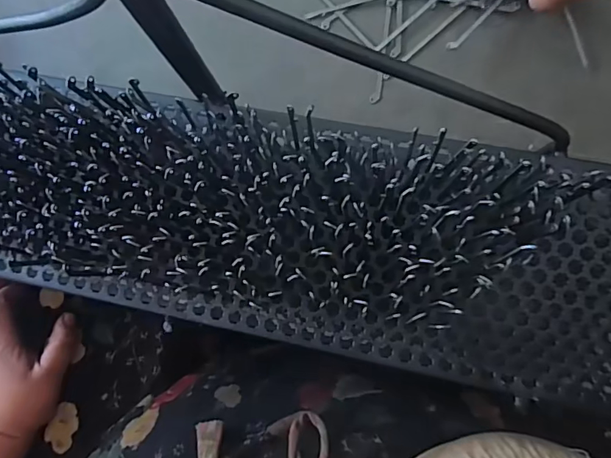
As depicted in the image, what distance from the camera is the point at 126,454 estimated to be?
0.35 metres

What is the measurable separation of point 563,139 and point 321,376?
23.9cm

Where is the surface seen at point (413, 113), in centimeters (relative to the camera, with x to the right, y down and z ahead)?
(8.1, -9.0, 38.0)

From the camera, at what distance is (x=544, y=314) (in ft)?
0.96

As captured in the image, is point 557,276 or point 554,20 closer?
point 557,276

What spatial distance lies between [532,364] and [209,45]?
0.32 m

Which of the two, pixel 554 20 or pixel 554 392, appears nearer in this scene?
pixel 554 392

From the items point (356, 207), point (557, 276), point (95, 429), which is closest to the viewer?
point (356, 207)

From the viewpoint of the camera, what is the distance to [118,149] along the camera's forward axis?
265 millimetres

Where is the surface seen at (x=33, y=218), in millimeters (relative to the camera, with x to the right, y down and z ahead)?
(-161, -6, 266)

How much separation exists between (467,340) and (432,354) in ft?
0.07

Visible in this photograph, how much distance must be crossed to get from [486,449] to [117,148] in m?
0.27

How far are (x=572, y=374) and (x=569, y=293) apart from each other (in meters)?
0.05

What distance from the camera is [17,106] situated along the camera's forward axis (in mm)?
271

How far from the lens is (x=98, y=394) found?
40.0 centimetres

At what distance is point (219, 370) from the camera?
15.73 inches

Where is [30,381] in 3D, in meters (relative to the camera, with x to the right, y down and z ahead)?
(-0.226, 0.124, 0.371)

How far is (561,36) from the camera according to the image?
1.242ft

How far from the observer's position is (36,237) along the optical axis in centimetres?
26.8

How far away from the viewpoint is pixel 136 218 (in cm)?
26.4

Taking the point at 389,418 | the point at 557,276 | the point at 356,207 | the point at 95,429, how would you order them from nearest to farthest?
the point at 356,207
the point at 557,276
the point at 389,418
the point at 95,429

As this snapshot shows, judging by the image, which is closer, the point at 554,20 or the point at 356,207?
the point at 356,207

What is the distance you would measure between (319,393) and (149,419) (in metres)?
0.14
